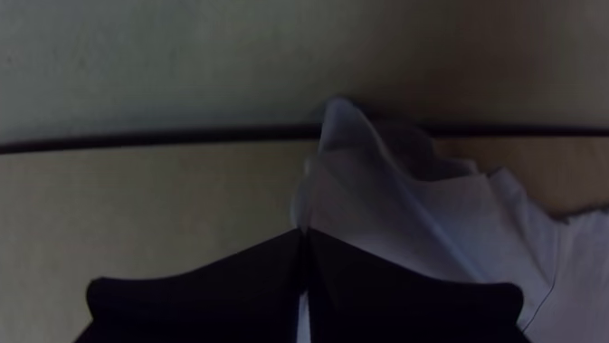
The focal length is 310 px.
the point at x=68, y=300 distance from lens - 13.9 cm.
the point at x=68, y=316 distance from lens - 13.6 cm.
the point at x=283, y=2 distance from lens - 11.7 cm.
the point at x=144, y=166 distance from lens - 17.5 cm.
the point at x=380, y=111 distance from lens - 20.2 cm.
